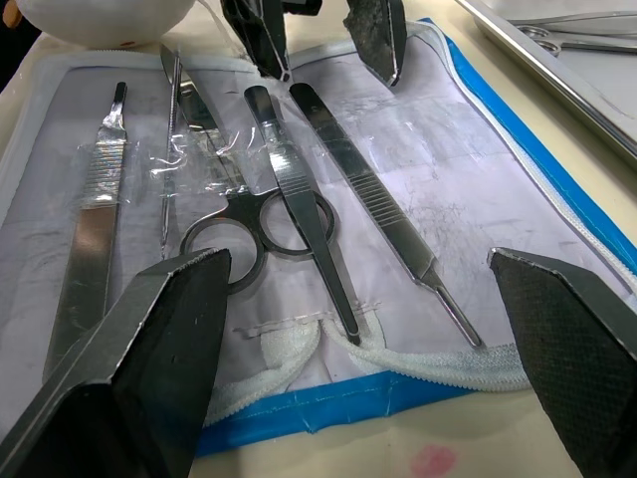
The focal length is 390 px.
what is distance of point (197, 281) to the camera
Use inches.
~3.1 inches

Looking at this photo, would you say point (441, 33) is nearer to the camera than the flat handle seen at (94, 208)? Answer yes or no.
no

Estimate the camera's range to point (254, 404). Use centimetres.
~9.0 centimetres

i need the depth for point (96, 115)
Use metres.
~0.152 metres

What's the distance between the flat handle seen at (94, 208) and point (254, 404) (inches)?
~3.1 inches

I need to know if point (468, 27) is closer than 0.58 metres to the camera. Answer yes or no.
yes

